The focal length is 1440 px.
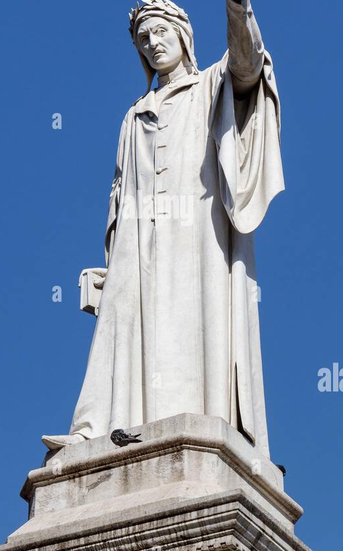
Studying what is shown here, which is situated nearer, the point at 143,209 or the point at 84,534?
the point at 84,534

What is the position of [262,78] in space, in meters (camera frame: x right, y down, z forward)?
(0.88, -1.92, 13.93)

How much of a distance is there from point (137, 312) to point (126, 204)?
1.24m

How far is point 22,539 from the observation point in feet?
38.2

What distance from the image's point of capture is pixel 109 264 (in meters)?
13.8

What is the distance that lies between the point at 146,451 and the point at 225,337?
164 centimetres

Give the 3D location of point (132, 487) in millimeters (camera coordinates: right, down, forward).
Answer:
(-317, 1727, 11763)

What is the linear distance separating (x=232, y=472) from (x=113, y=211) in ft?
11.8

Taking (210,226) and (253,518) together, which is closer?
(253,518)

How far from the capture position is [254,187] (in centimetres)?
1361

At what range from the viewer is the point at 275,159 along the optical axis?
1377cm

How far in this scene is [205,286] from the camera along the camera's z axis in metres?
13.2

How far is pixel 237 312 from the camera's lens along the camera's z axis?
518 inches

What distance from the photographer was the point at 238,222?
43.8 ft

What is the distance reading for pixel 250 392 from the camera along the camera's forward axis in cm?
1287

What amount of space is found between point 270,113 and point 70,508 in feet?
14.4

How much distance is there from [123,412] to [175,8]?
455 cm

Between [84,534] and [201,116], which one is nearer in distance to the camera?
[84,534]

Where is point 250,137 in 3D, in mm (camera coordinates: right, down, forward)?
(763, -1339, 13908)

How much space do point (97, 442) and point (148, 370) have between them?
915mm

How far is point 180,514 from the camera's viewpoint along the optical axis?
1082 centimetres
